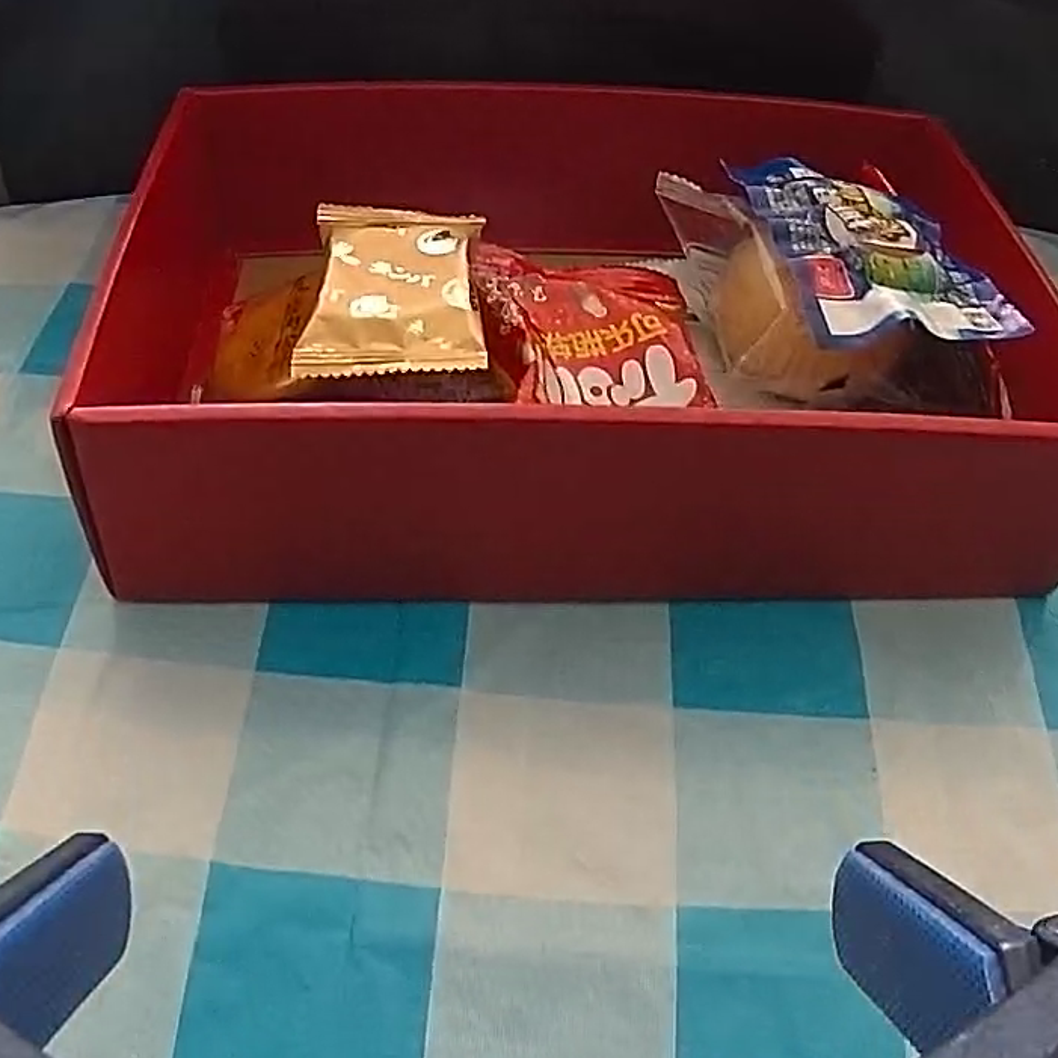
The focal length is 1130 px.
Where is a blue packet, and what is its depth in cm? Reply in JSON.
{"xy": [874, 240], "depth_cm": 29.5}
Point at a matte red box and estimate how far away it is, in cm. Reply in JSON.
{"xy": [587, 492], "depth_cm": 27.4}
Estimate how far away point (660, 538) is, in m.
0.289
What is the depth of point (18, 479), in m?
0.331
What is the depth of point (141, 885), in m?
0.250
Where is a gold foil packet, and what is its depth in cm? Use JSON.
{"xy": [385, 296], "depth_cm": 29.8}
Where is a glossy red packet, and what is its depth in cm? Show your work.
Pixel: (616, 359)
Edge pixels: (486, 324), (691, 335)
Size in pixels = √((691 − 486)² + (335 − 324)²) = 205 px
True size ≈ 5.9 cm
Depth = focal length × true size ÷ size in pixels = 1130 × 5.9 ÷ 205 = 32.5 cm
